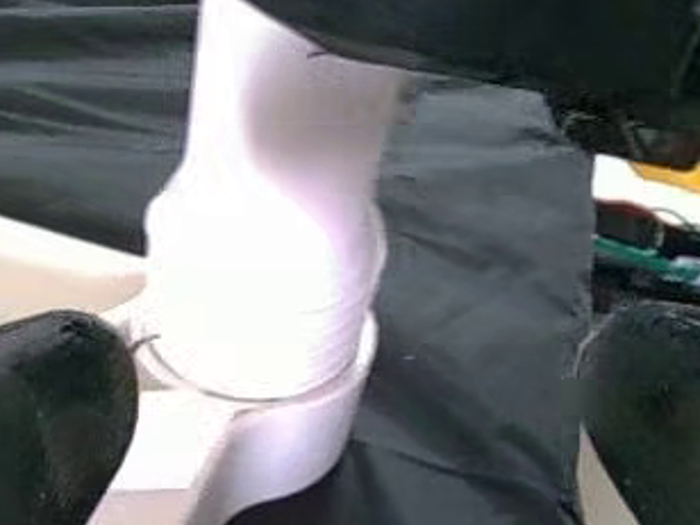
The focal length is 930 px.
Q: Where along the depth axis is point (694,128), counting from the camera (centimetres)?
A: 12.5 cm
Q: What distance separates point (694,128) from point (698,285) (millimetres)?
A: 781 mm
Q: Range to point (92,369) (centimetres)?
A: 9.0 cm
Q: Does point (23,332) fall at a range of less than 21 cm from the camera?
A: Yes
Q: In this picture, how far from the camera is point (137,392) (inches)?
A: 4.1 in
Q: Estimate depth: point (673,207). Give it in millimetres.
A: 895 mm
